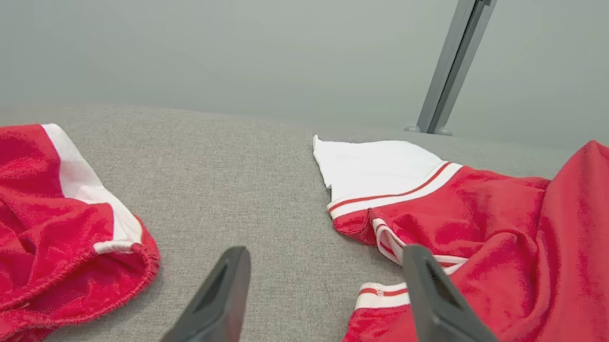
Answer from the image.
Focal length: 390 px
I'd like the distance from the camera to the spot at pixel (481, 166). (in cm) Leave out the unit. 41.4
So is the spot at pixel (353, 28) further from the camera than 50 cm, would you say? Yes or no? Yes.
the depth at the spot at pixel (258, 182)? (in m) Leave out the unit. 0.337
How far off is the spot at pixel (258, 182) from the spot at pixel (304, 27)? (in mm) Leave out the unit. 411
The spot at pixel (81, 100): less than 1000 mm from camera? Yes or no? Yes.
